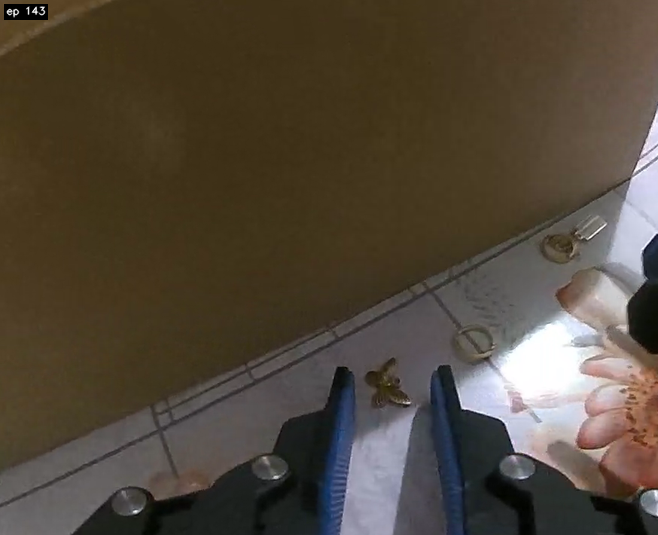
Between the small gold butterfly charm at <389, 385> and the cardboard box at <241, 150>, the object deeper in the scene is the small gold butterfly charm.
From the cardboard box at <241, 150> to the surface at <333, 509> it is 2.7 inches.
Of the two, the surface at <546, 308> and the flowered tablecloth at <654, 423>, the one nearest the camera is the flowered tablecloth at <654, 423>.
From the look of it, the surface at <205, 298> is 4.4 inches from the camera.
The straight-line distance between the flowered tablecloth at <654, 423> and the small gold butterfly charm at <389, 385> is 3.3 inches.
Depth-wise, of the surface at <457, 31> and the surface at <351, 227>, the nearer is the surface at <457, 31>.
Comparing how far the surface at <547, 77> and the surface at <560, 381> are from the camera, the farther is the surface at <560, 381>.
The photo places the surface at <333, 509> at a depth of 3.1 inches.
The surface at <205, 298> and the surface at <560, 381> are 4.2 inches apart.
